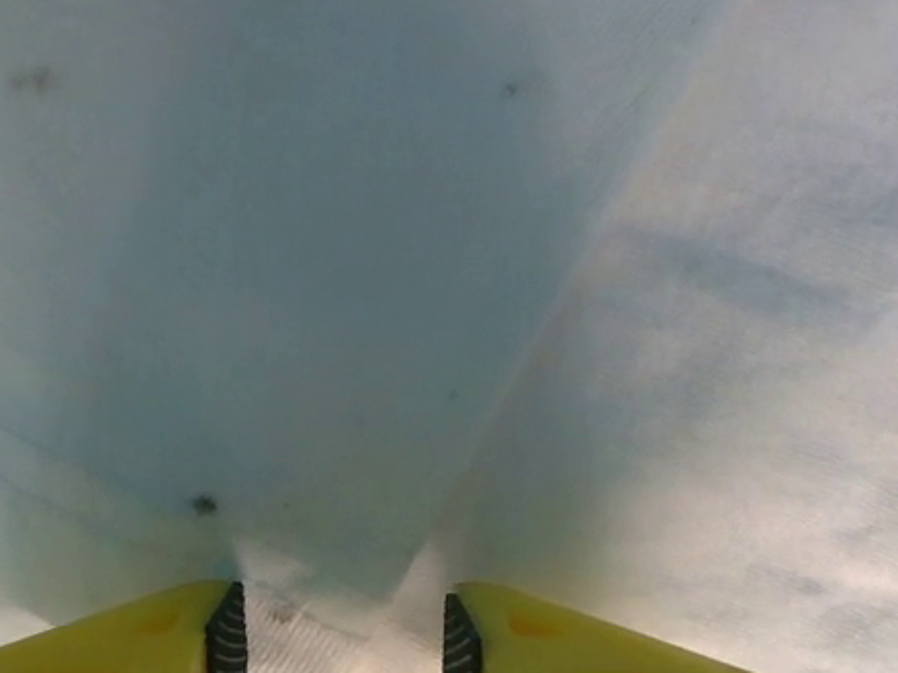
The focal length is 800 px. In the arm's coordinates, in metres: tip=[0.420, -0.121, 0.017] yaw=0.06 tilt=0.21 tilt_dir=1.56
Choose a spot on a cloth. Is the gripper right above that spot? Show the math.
Cloth: pixel (356, 228)
Where the gripper would land: (341, 604)
Gap right in the image ~ 0.002 m
Gap up in the image ~ 0.046 m
Image right, in the arm's axes = (cos(yaw), sin(yaw)) = (cos(0.06), sin(0.06)) = (0.998, 0.060)
Image up, in the arm's axes = (-sin(yaw), cos(yaw)) = (-0.060, 0.998)
Move = gap right * image right + gap up * image up = 0.002 * (0.998, 0.060) + 0.046 * (-0.060, 0.998) = (-0.001, 0.046) m
Target = tip + move = (0.420, -0.121) + (-0.001, 0.046) = (0.419, -0.075) m
Length of the move = sqrt((-0.001)**2 + 0.046**2) = 0.046 m
Lined up (within 0.02 m)? 0.046 >= 0.02, so no
